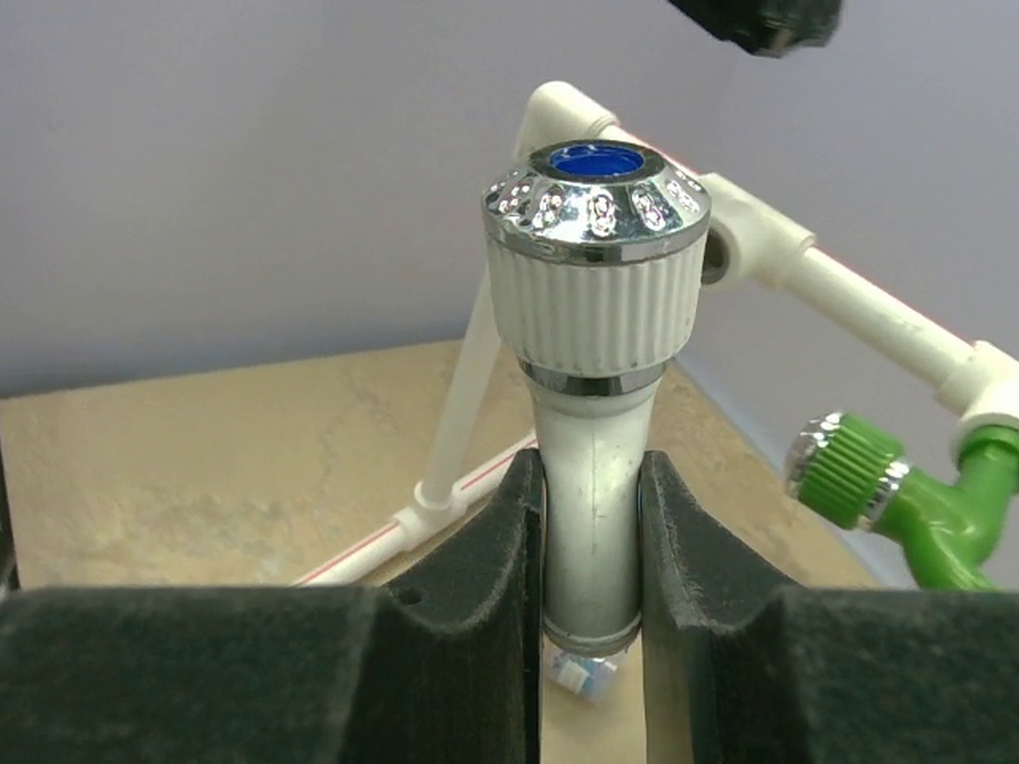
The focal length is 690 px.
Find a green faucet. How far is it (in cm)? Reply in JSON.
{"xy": [855, 481], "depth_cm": 23.6}
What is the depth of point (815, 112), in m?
0.734
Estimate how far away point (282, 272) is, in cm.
67.0
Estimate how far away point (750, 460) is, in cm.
83.4
